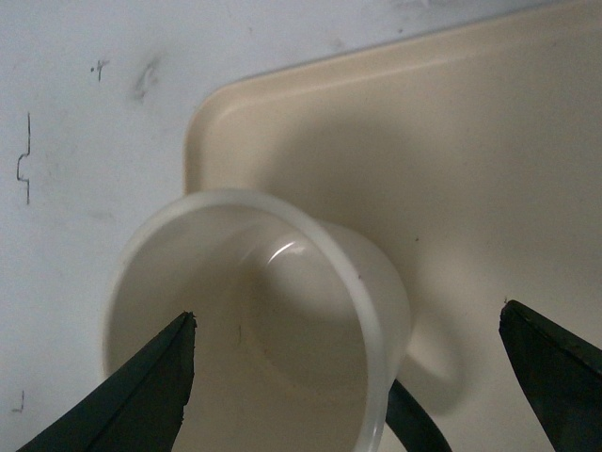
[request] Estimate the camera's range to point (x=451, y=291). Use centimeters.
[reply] 16.3 centimeters, roughly.
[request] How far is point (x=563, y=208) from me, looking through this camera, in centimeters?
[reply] Close to 14.9 centimeters.
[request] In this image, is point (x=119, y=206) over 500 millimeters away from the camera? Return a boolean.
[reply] False
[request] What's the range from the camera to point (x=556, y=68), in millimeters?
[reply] It's 152 millimeters away.
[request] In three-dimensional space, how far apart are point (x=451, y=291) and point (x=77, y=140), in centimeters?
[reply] ~26.7 centimeters
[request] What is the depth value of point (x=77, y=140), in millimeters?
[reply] About 269 millimeters from the camera.
